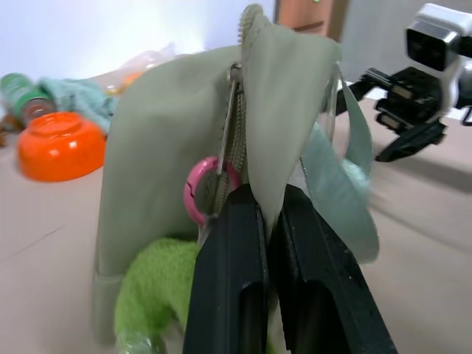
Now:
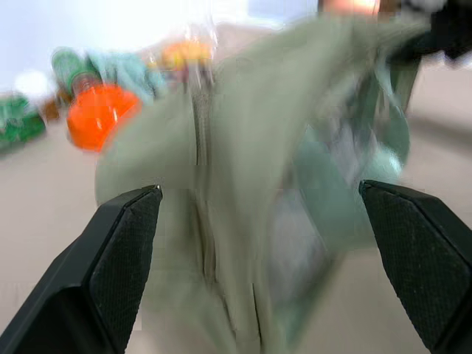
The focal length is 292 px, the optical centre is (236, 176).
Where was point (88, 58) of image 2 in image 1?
[40, 84]
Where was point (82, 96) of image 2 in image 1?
[35, 122]
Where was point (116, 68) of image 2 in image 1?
[73, 95]
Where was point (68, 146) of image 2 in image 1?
[17, 177]
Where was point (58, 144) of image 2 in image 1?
[5, 174]
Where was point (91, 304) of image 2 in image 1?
on the gripper
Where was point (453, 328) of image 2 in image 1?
on the gripper
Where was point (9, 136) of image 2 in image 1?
out of view
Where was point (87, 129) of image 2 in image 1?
[41, 158]
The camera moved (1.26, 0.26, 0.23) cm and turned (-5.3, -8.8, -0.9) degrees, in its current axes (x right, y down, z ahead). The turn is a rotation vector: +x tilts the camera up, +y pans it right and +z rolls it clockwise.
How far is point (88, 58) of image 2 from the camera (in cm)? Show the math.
Match in image 1: (40, 84)
Lens distortion: small
With the camera's turn undone = (40, 84) rotated by (5.3, 8.8, 0.9) degrees = (96, 60)
Shift in x = 96 - 88 = 8 px, too small to triangulate
Depth by eye ≈ 47.9 cm
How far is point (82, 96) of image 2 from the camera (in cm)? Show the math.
Match in image 1: (35, 122)
Lens distortion: small
With the camera's turn undone = (35, 122) rotated by (5.3, 8.8, 0.9) degrees = (93, 97)
Shift in x = 93 - 82 = 11 px
Pixels from centre = 93 - 236 = -143 px
Depth = (focal length · move right - pixels from centre · move ahead) / shift = (292 · 1.26 - (-143) · 0.23) / 11 = (367.92 - (-32.89)) / 11 = 400.81 / 11 = 36.4 cm
